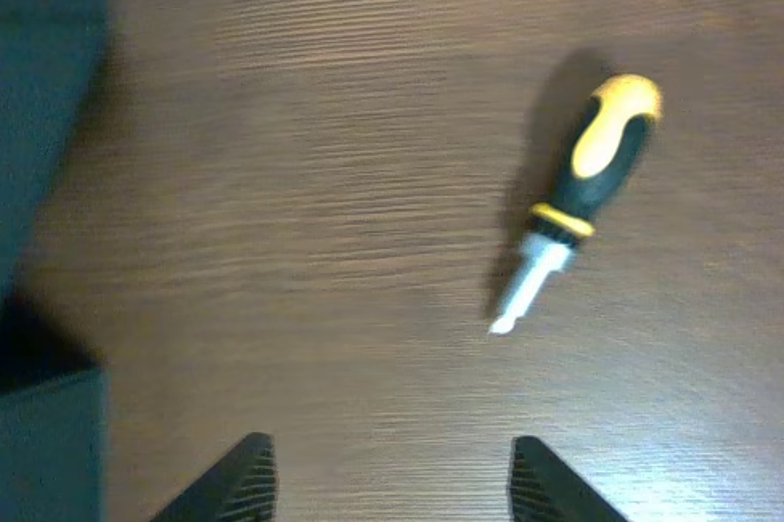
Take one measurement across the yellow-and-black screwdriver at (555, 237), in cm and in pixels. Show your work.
True size ≈ 12.4 cm
Edges: (504, 333), (642, 75)
Apparent size = √((642 − 504)² + (333 − 75)²) = 293 px
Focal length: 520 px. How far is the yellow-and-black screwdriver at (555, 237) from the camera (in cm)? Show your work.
Depth = focal length × true size ÷ apparent size = 520 × 12.4 ÷ 293 = 22.0 cm
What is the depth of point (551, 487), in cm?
7.2
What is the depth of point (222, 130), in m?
0.247
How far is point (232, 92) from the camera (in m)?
0.247
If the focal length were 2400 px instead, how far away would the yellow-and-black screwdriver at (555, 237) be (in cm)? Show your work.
Depth = focal length × true size ÷ apparent size = 2400 × 12.4 ÷ 293 = 101.6 cm
